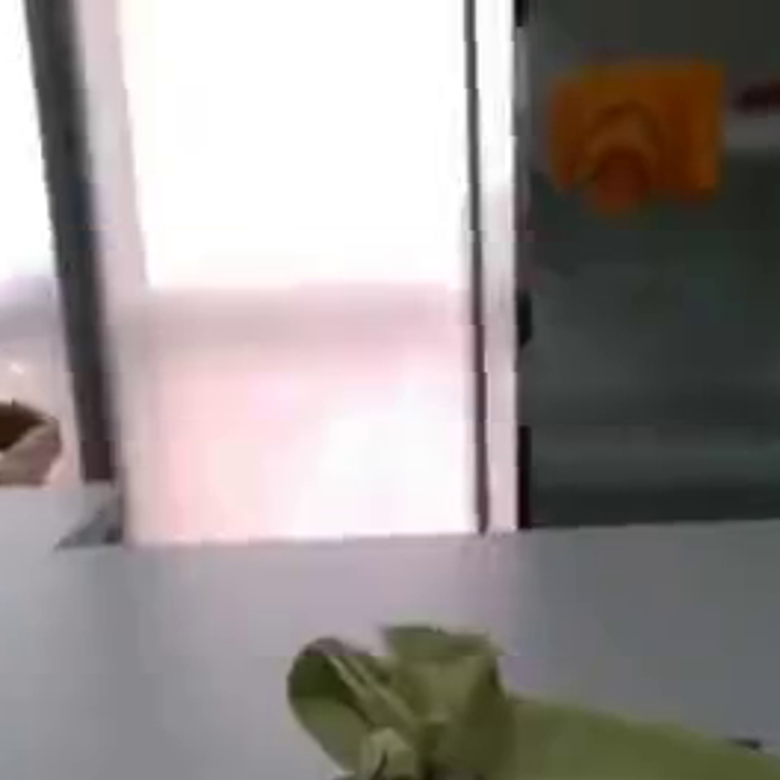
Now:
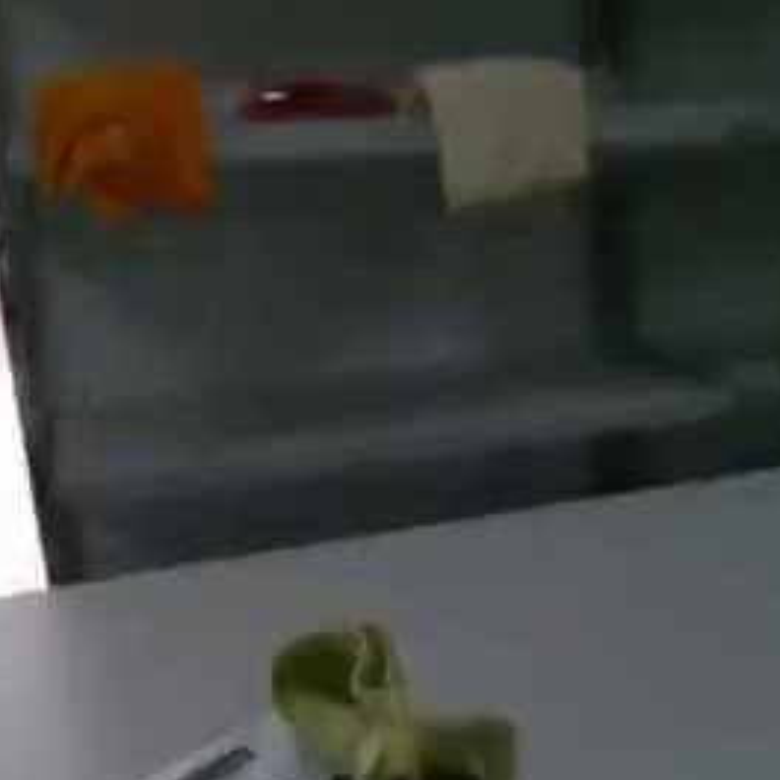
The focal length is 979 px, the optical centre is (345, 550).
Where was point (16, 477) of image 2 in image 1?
[442, 467]
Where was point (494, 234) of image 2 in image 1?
out of view
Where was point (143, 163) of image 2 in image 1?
[655, 153]
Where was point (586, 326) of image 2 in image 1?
out of view
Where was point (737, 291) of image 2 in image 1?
out of view
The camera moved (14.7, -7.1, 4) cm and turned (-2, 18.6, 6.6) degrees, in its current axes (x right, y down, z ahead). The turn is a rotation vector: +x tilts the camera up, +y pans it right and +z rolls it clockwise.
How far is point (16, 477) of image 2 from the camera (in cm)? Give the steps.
Same point in image 1: (442, 467)
Lens distortion: small
Corrected for the turn = (442, 467) rotated by (2, -18.6, -6.6) degrees = (108, 438)
Shift in x = 108 - 16 = 92 px
Pixels from centre = 108 - 345 = -237 px
Depth = (focal length · move right - pixels from centre · move ahead) / shift = (979 · 14.7 - (-237) · 4) / 92 = (14391.3 - (-948)) / 92 = 15339.3 / 92 = 166.7 cm
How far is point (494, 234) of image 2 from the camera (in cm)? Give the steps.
Same point in image 1: out of view, so can't triangulate
Estimated depth ≈ 155.8 cm
